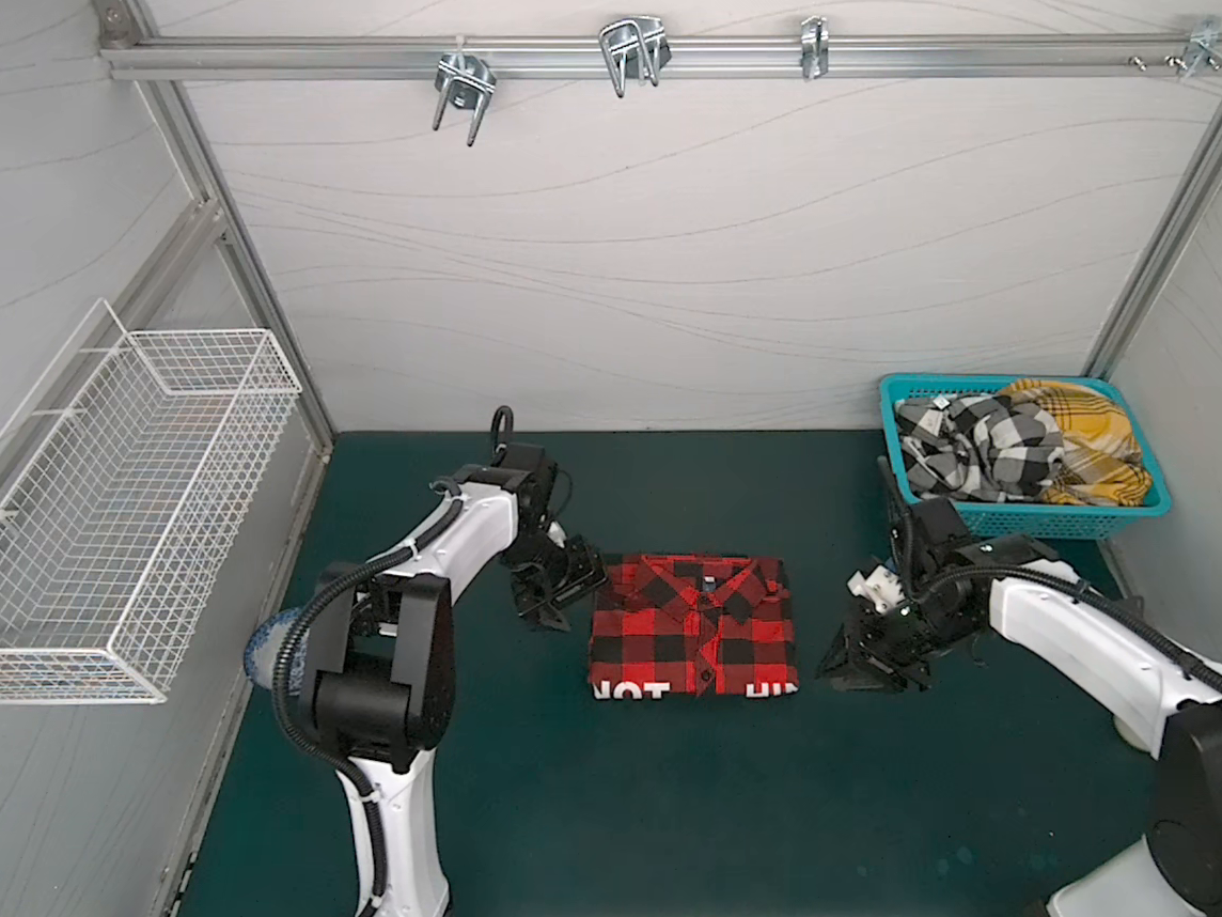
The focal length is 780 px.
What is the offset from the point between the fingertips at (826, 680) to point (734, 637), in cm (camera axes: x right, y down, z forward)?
-9.2, -2.8, 10.6
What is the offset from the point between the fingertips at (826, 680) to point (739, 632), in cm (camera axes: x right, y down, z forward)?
-8.3, -3.2, 12.3
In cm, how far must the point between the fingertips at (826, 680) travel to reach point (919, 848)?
20.2
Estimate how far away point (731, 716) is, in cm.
94.4
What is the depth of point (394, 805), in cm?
57.7
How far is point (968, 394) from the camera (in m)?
1.18
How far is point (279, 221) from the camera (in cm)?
99.6
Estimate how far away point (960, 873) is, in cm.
82.9
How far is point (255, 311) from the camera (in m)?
1.06
